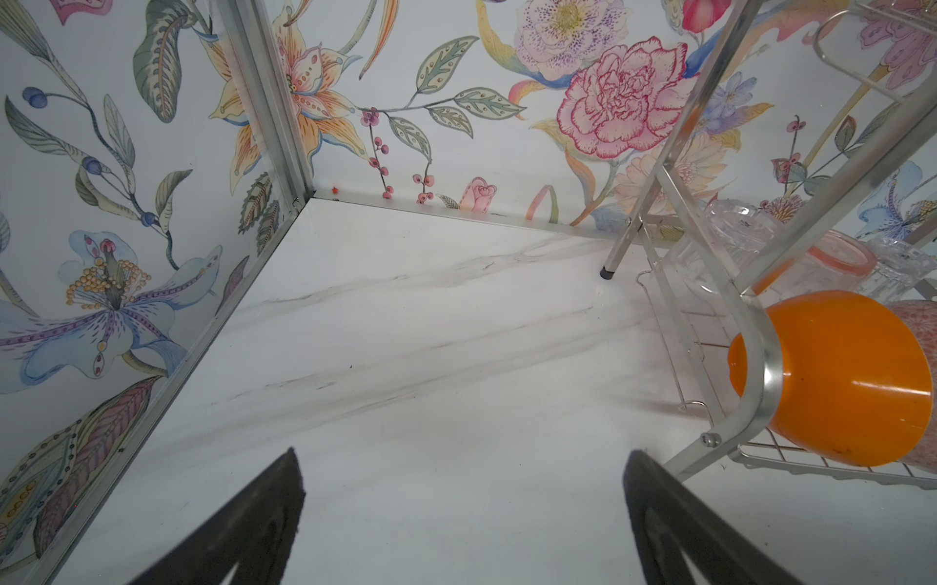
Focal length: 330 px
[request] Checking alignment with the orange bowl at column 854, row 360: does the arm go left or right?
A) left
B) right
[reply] B
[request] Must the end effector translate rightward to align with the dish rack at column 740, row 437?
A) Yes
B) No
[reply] A
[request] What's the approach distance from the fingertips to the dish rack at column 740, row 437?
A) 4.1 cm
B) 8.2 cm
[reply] B
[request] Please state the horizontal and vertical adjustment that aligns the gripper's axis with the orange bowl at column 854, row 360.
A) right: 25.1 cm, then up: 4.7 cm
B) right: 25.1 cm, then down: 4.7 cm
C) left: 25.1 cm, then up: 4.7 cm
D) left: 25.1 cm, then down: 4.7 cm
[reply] B
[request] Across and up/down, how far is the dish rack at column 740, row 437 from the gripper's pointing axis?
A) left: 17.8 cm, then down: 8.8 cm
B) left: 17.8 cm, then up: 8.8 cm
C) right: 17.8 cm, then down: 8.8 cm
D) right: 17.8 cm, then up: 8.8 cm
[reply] C
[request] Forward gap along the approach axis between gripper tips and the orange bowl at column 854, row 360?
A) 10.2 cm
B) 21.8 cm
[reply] A
